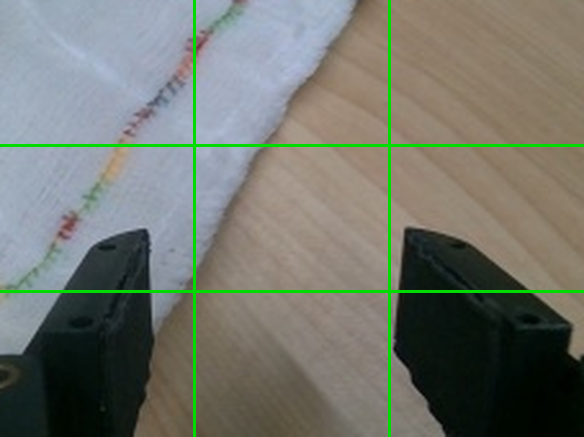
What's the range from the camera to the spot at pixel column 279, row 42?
Seen from the camera, the spot at pixel column 279, row 42 lies at a depth of 16.9 centimetres.
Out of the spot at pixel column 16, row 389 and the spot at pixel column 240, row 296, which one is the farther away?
Of the spot at pixel column 16, row 389 and the spot at pixel column 240, row 296, the camera is farther from the spot at pixel column 240, row 296.
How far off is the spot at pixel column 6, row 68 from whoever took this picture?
Along the camera's viewing axis, the spot at pixel column 6, row 68 is 14.3 centimetres out.
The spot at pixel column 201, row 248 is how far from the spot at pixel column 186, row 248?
From the spot at pixel column 186, row 248 to the spot at pixel column 201, row 248 it is 0.4 centimetres.
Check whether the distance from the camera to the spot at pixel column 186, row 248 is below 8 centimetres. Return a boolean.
false
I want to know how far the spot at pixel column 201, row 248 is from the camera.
The camera depth at the spot at pixel column 201, row 248 is 13.5 centimetres.
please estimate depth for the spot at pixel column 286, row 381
The picture puts the spot at pixel column 286, row 381 at a depth of 12.7 centimetres.
